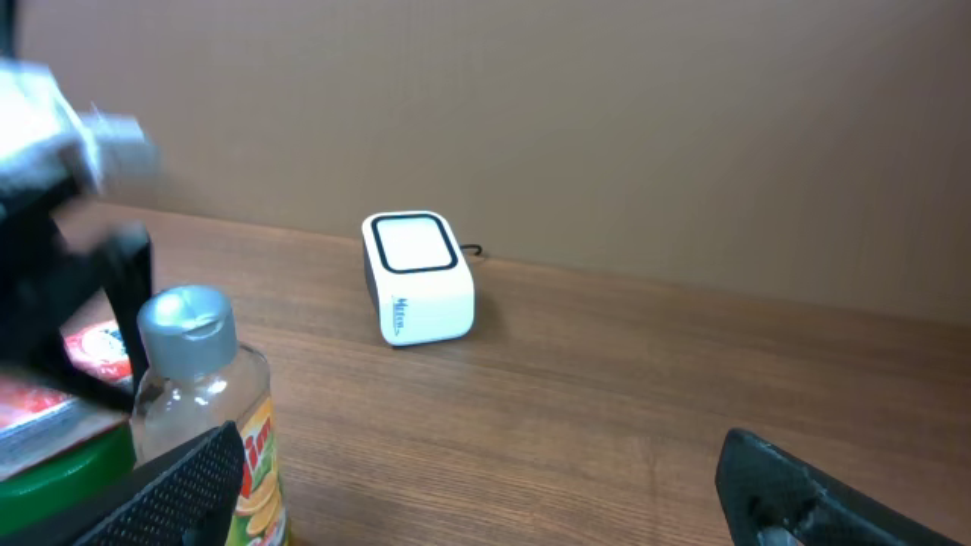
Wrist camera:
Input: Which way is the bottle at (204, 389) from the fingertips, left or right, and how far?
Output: left: 4.1 in
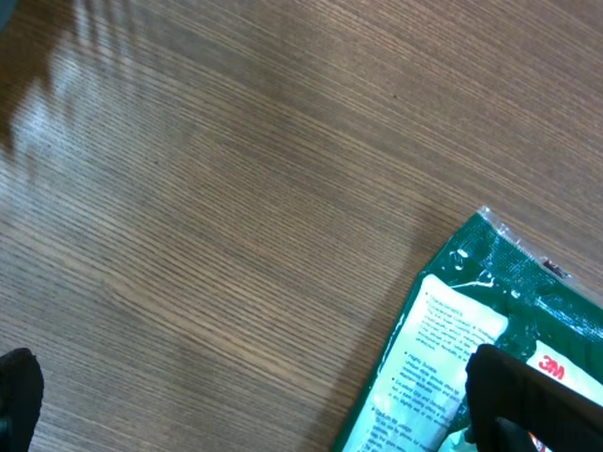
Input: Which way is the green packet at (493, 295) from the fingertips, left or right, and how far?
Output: right: 5.2 in
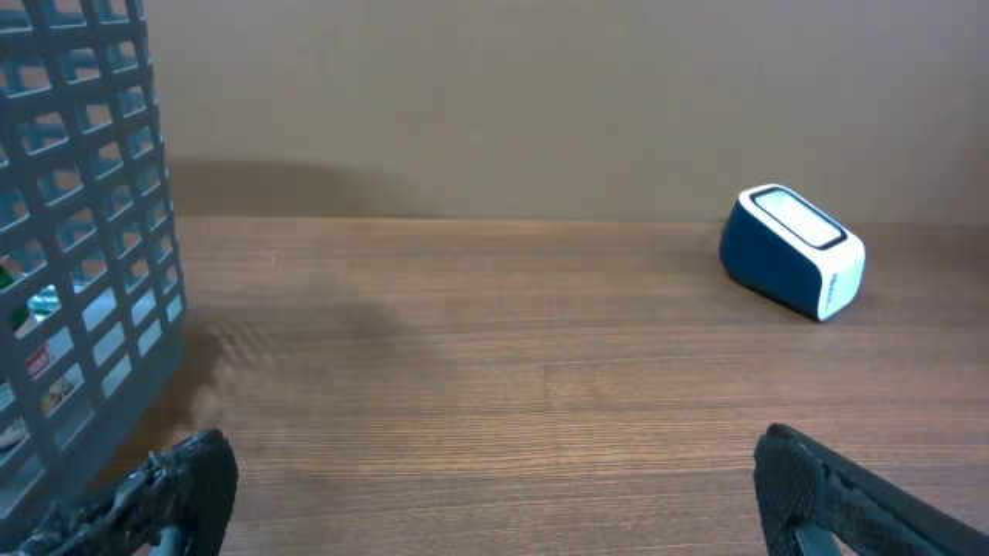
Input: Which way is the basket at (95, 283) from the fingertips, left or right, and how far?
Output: left: 8.0 in
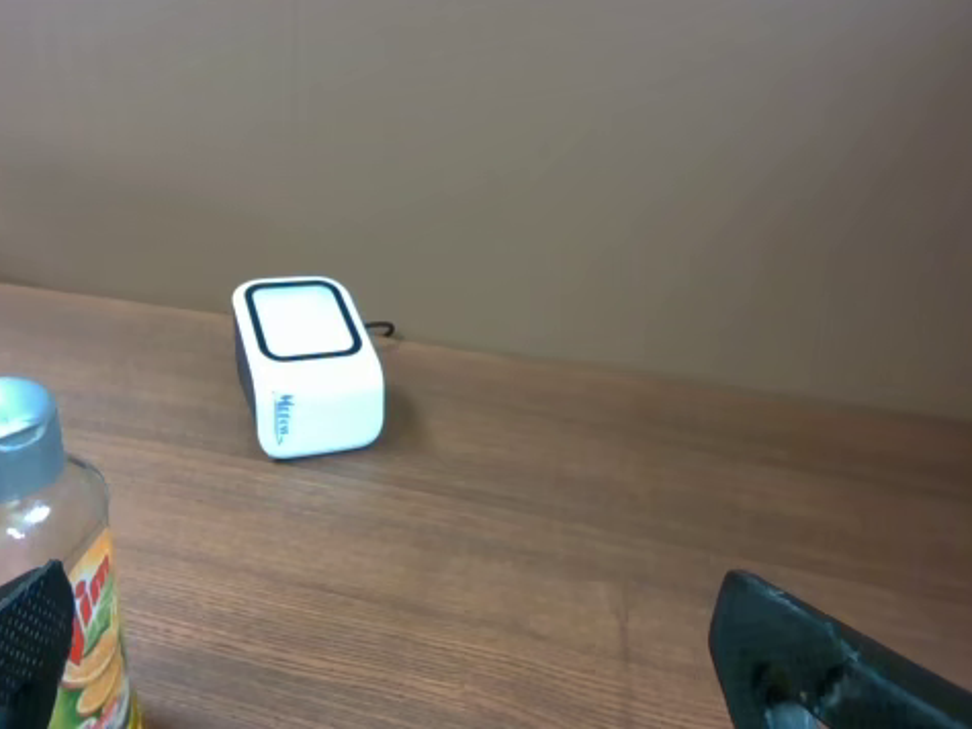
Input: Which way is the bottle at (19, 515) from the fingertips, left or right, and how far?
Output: left: 4.1 in
